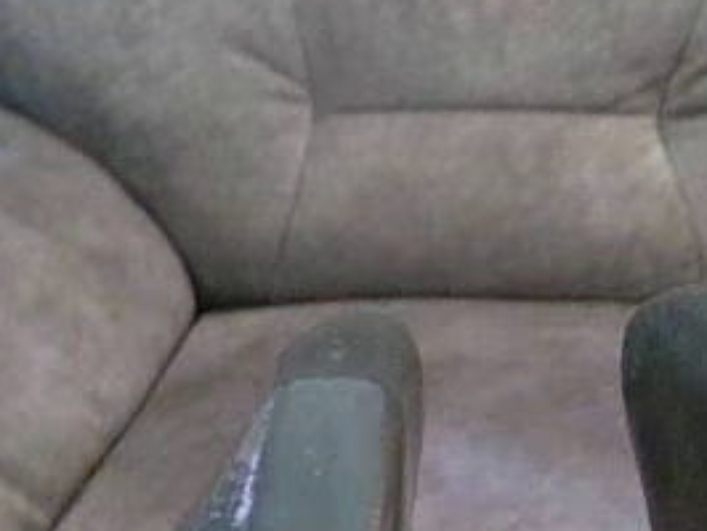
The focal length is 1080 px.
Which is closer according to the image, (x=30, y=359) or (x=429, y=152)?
(x=30, y=359)

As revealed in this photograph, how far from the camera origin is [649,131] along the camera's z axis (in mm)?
702

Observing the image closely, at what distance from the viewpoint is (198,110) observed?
69.7 centimetres

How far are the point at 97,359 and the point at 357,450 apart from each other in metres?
0.525

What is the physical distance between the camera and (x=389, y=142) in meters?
0.700

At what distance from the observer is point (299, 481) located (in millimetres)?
64

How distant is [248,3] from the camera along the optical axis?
0.697 m

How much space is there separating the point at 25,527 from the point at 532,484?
0.225 m

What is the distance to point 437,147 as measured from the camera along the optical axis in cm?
69.8

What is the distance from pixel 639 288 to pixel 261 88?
275 mm

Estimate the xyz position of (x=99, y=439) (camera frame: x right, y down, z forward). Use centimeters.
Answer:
(-12.9, 8.8, 54.1)

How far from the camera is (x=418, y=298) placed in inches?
27.85

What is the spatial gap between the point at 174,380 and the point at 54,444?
0.123m

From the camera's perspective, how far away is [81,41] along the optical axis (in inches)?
27.46

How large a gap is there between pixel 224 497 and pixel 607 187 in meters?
0.657

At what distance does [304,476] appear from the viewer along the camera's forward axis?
6.4 cm

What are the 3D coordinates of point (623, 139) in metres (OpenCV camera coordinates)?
(0.174, -0.081, 0.701)

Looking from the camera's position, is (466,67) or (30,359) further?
(466,67)

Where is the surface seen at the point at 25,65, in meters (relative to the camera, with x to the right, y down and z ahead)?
(-0.208, -0.126, 0.706)

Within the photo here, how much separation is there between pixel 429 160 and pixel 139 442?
26.8 centimetres
